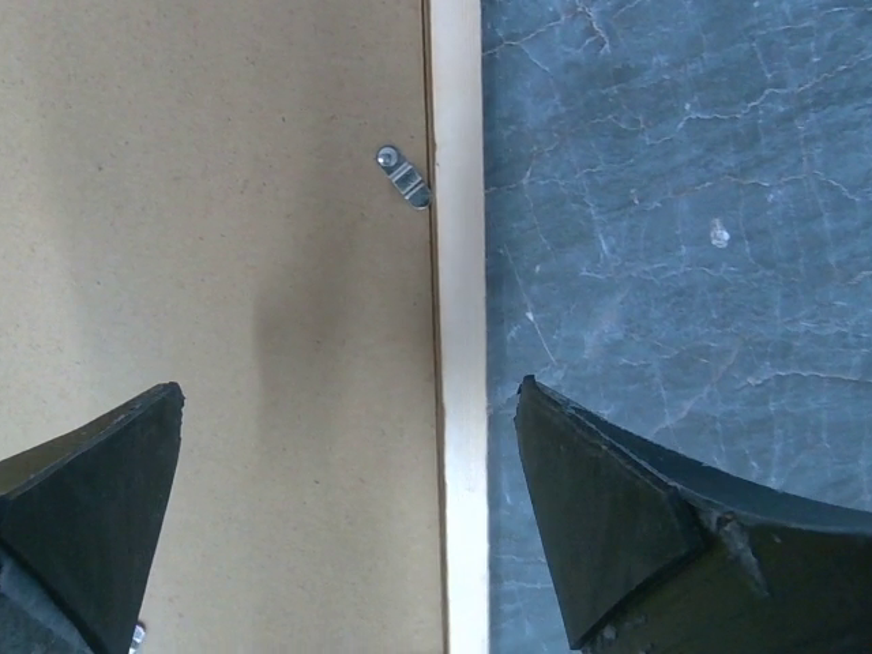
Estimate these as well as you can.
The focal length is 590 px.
How far left or right should I steer the arm to line up with the small metal clip seen at (394, 164)? Tell me briefly.

Estimate: 0.015 metres to the right.

The small metal clip seen at (394, 164) — how far ahead of the fingertips along the approach axis? Tell me briefly.

0.083 metres along the approach axis.

